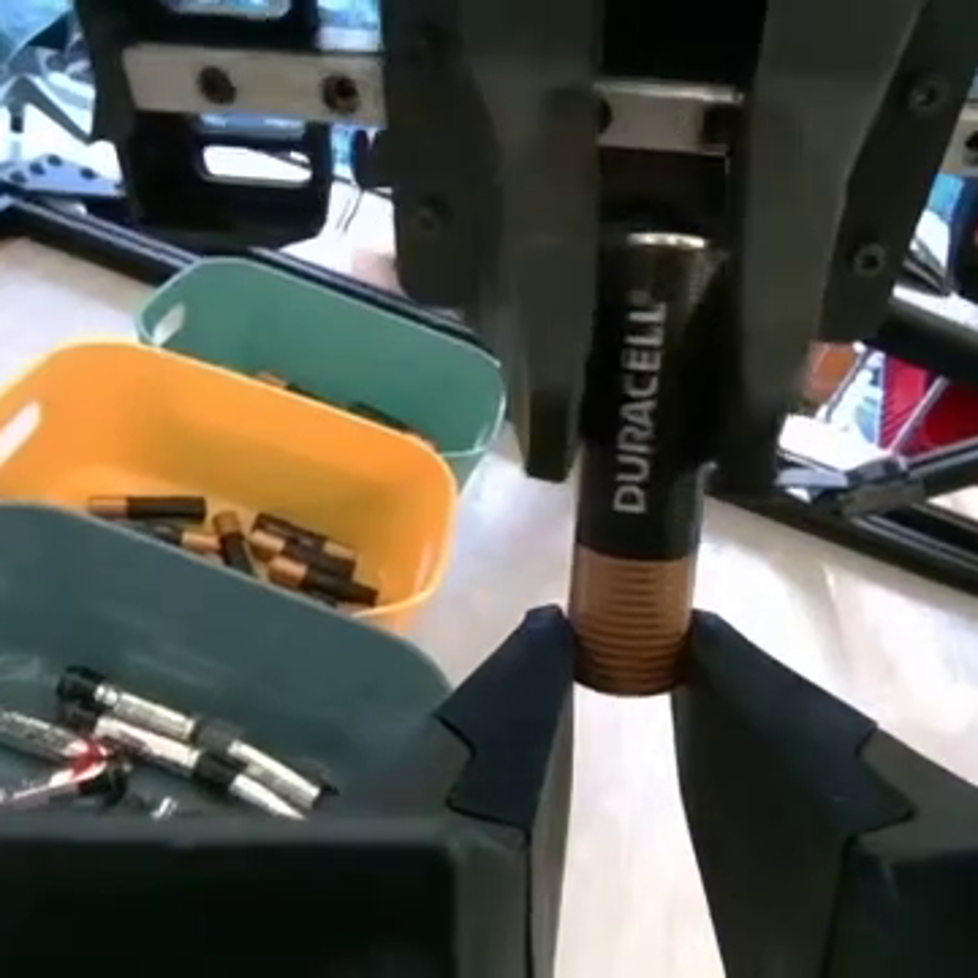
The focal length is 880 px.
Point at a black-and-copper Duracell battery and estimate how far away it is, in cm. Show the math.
Pixel: (645, 403)
Endpoints: (625, 694), (659, 234)
Size in pixels = √((659 - 625)² + (694 - 234)²) = 461 px
True size ≈ 4.9 cm
Distance from the camera = focal length × true size / size in pixels = 880 × 4.9 / 461 = 9.4 cm
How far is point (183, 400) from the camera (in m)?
0.345
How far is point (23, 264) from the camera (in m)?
0.459
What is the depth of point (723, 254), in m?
0.090
